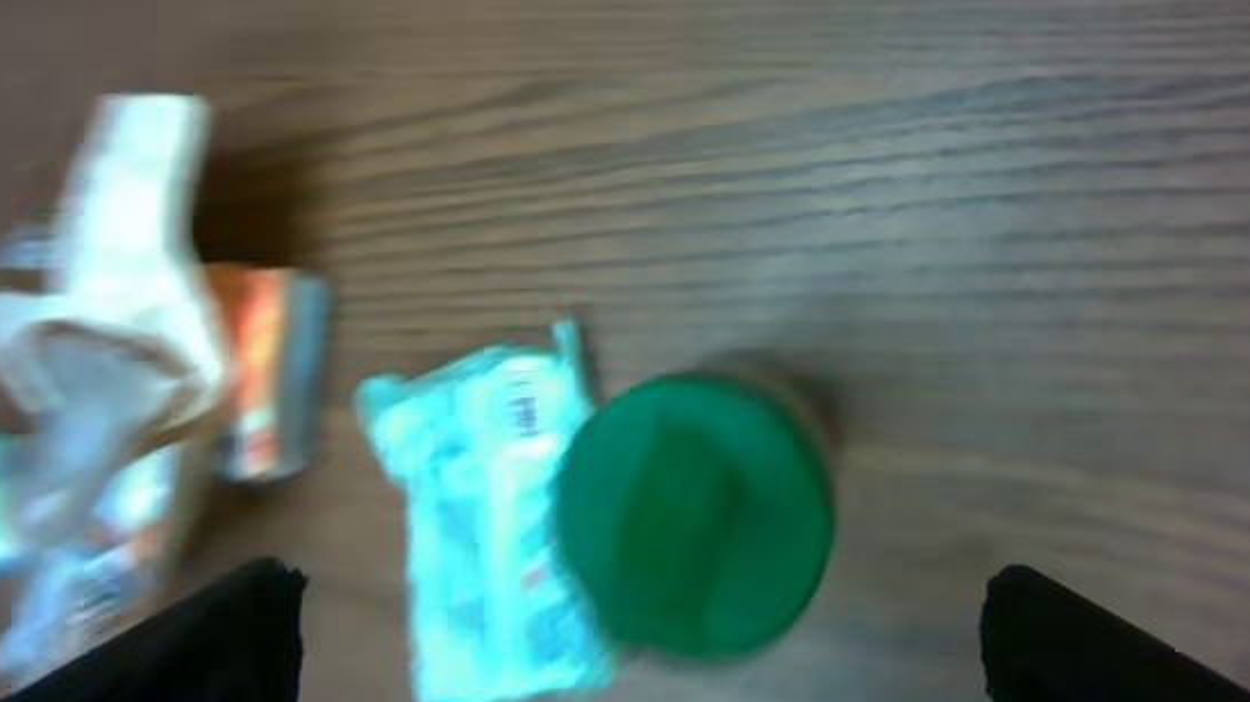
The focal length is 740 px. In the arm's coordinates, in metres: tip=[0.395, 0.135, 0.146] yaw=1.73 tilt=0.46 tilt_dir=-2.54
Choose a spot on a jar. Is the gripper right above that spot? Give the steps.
Jar: at (696, 516)
Where the gripper would land: (728, 481)
Error right in the image ~ -0.008 m
Error up in the image ~ -0.009 m
Image right, in the arm's axes = (cos(yaw), sin(yaw)) = (cos(1.73), sin(1.73)) = (-0.159, 0.987)
Image up, in the arm's axes = (-sin(yaw), cos(yaw)) = (-0.987, -0.159)
Move = error right * image right + error up * image up = -0.008 * (-0.159, 0.987) + (-0.009) * (-0.987, -0.159) = (0.010, -0.006) m
Goal = tip + move = (0.395, 0.135) + (0.010, -0.006) = (0.405, 0.129) m
Distance to move = sqrt(0.010**2 + (-0.006)**2) = 0.012 m
Lined up (within 0.02 m)? 0.012 < 0.02, so yes
